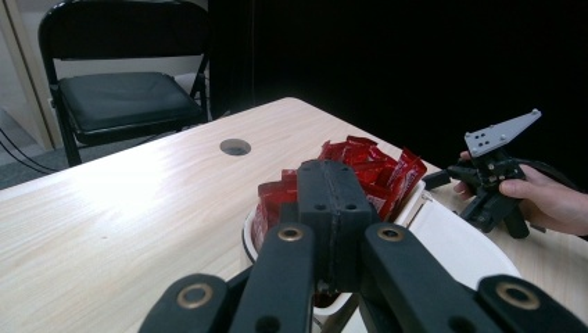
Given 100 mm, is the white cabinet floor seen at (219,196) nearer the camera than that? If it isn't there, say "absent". absent
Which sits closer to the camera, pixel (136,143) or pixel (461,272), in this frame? pixel (461,272)
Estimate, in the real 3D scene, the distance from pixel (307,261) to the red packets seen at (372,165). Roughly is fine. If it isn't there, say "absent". approximately 170 mm
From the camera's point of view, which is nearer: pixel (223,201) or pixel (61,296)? pixel (61,296)
